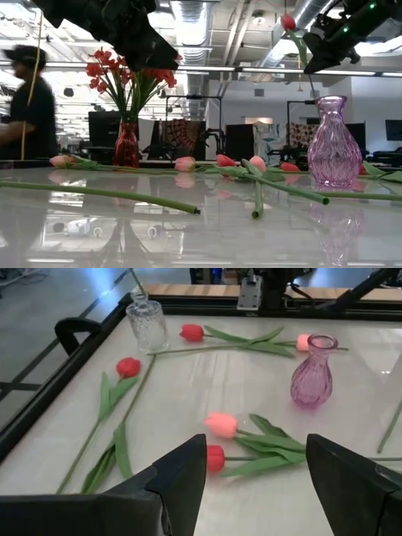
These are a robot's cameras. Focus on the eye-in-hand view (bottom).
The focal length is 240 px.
Query: Is the tool tip closer to the pink tulip at (x=220, y=424) or the red tulip at (x=215, y=457)? Use a full sentence.
Result: Comparing distances from the fingertips to the pink tulip at (x=220, y=424) and to the red tulip at (x=215, y=457), the shorter one belongs to the red tulip.
